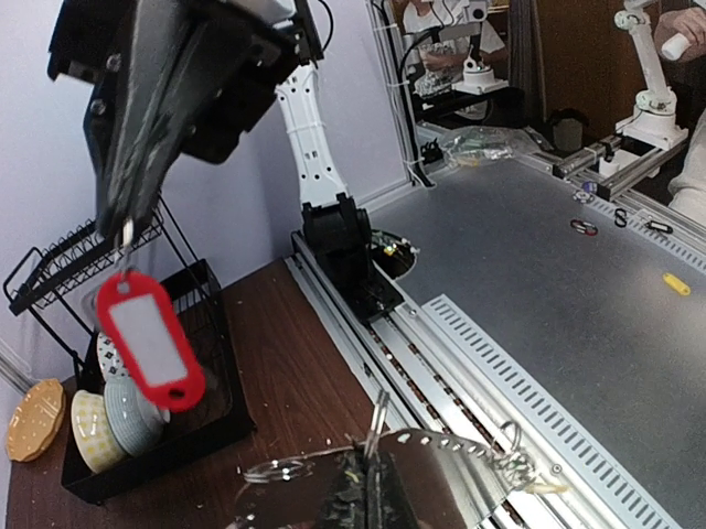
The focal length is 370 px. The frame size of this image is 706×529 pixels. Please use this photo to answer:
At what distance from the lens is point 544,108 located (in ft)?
7.972

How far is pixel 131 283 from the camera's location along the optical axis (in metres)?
0.079

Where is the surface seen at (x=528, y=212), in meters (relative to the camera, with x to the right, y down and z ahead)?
(0.289, -0.111, 0.601)

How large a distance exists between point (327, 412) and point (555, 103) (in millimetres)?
2793

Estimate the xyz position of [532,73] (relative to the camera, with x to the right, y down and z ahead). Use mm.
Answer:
(1271, -1525, 2322)

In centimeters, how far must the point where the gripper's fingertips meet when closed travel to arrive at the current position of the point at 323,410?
35.1

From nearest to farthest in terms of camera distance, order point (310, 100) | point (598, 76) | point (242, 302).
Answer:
point (310, 100) < point (242, 302) < point (598, 76)

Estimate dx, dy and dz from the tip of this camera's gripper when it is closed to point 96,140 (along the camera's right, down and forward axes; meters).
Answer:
(-0.094, -0.099, 0.007)

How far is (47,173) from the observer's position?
46.1 cm

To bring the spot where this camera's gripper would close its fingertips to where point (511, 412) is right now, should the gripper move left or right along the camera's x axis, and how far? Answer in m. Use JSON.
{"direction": "right", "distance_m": 0.156}

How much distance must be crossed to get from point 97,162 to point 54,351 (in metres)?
0.788

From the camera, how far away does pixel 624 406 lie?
1.034 ft

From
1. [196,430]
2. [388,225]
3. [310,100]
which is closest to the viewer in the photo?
[196,430]

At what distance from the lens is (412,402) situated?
40.3cm

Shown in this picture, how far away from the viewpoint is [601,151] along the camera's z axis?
0.668 metres

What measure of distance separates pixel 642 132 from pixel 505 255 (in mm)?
534

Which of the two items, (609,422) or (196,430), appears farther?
(196,430)

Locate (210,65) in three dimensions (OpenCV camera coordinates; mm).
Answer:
(-48, -65, 96)

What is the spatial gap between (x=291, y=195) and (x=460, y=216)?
0.316 meters

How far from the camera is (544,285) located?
47.2cm

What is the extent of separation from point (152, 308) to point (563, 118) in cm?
286.5

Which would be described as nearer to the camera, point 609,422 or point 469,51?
point 609,422

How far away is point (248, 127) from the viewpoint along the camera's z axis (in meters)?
0.158

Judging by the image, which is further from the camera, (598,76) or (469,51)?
(598,76)

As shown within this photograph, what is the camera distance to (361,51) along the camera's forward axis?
603 millimetres

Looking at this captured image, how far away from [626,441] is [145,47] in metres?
0.453

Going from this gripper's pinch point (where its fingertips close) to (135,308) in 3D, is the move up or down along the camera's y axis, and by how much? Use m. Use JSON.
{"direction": "up", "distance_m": 0.044}
